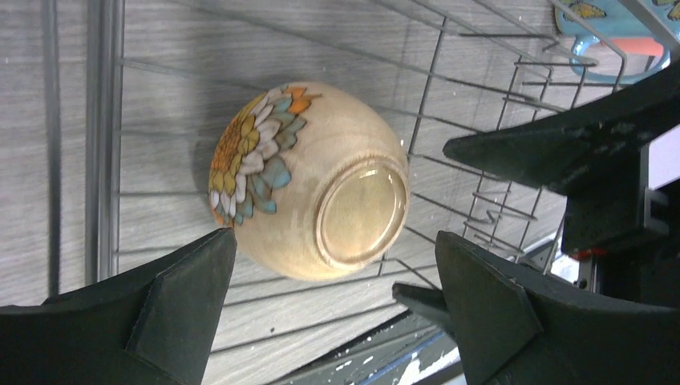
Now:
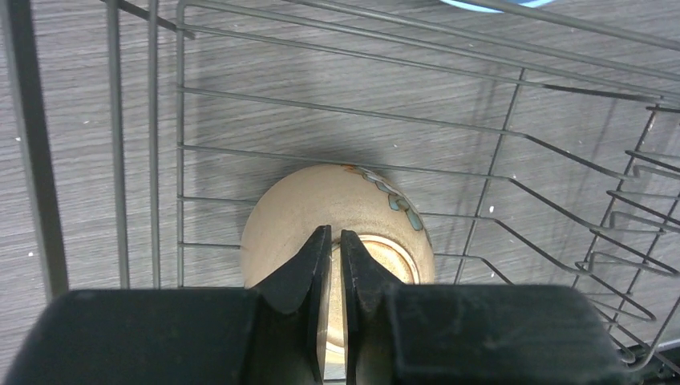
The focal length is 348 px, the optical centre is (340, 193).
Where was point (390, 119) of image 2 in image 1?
[322, 39]
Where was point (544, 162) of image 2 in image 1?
[440, 101]
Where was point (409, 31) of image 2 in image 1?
out of view
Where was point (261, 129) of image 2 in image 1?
[184, 29]
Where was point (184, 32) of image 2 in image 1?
out of view
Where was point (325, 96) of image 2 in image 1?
[259, 1]
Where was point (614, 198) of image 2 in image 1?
hidden
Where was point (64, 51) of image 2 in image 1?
out of view
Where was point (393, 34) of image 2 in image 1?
out of view
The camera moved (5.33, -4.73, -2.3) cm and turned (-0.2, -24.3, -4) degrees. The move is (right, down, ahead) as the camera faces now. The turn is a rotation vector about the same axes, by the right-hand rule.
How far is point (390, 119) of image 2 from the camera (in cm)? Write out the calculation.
Match in image 1: (322, 39)
Lens distortion: small
Without the rotation = (322, 39) rotated by (0.2, 24.3, 4) degrees = (488, 30)
Disparity in x = 488 - 390 = 98 px
Pixels from centre = 488 - 340 = 148 px
Depth = (focal length * move right - pixels from centre * move ahead) / disparity = (348 * 5.33 - 148 * (-2.3)) / 98 = (1854.84 - (-340.4)) / 98 = 2195.24 / 98 = 22.4 cm
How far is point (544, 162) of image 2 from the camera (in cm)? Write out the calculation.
Match in image 1: (440, 101)
Lens distortion: small
Without the rotation = (440, 101) rotated by (0.2, 24.3, 4) degrees = (645, 90)
Disparity in x = 645 - 544 = 101 px
Pixels from centre = 645 - 340 = 305 px
Depth = (focal length * move right - pixels from centre * move ahead) / disparity = (348 * 5.33 - 305 * (-2.3)) / 101 = (1854.84 - (-701.5)) / 101 = 2556.34 / 101 = 25.3 cm
